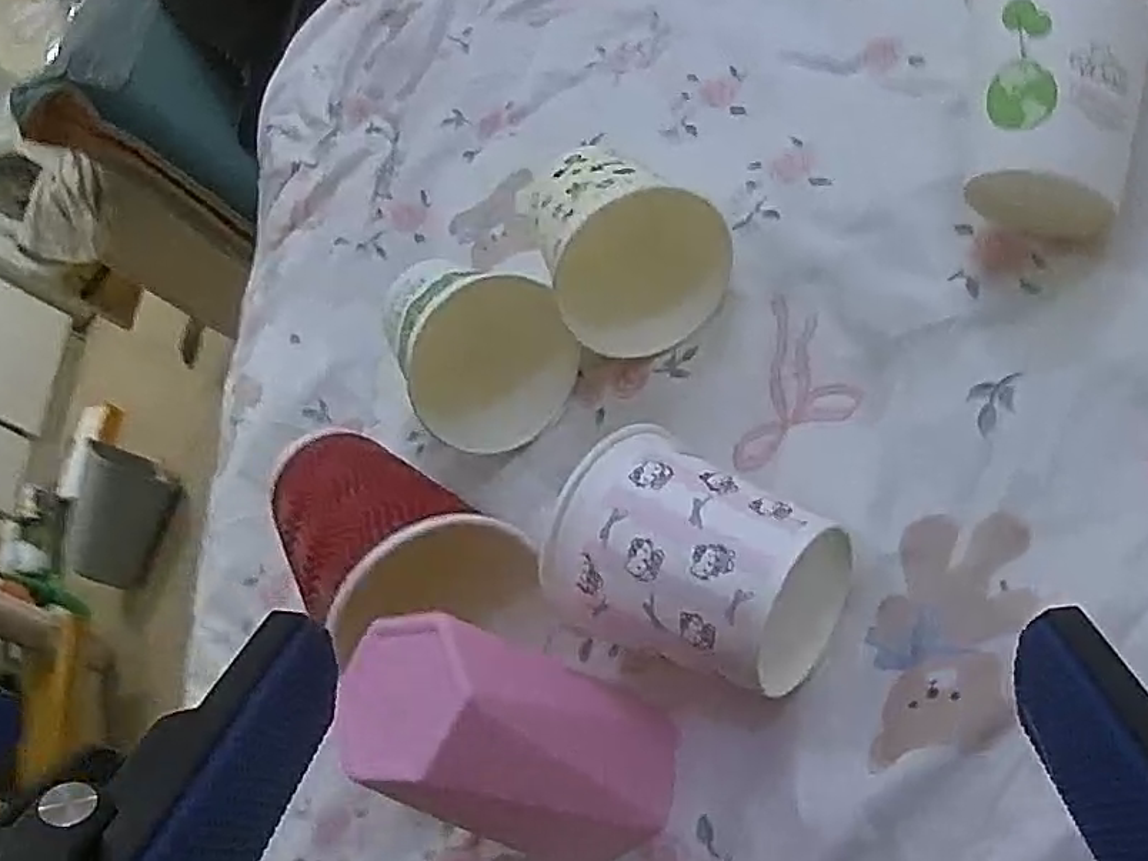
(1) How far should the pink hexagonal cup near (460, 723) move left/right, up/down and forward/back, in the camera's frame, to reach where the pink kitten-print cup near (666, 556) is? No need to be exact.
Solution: 5 cm right, 4 cm up, 3 cm forward.
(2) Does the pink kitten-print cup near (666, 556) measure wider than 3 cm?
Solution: Yes.
